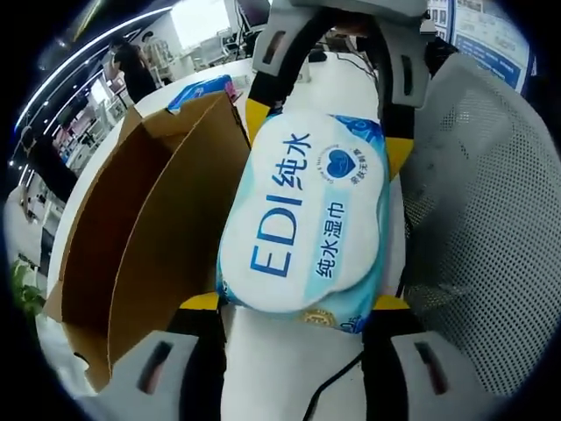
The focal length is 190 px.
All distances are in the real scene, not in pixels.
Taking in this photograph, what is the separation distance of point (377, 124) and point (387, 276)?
0.378 feet

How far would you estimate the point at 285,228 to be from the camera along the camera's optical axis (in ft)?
0.269

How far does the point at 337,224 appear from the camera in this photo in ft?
0.263

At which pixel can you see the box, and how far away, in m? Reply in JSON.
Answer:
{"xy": [149, 237], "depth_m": 0.084}

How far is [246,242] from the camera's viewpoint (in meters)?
0.083

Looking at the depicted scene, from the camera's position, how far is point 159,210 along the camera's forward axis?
91 millimetres

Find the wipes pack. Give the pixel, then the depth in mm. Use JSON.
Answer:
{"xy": [307, 215], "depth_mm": 83}

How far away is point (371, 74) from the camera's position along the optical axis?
0.315m

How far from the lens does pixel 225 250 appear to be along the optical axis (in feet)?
0.275

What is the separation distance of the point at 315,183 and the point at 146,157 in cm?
23.7

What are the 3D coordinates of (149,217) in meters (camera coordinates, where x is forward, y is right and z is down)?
(0.083, -0.081, 0.003)

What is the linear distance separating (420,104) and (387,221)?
0.076 metres

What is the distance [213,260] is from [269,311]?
10.3cm

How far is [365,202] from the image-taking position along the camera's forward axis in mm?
82

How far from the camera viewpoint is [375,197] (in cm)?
8.2

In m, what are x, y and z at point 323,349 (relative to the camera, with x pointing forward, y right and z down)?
(0.111, 0.024, 0.103)

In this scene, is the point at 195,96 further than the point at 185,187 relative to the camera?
Yes

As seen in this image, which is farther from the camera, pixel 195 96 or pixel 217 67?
pixel 217 67

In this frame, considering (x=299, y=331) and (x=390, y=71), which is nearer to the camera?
(x=390, y=71)
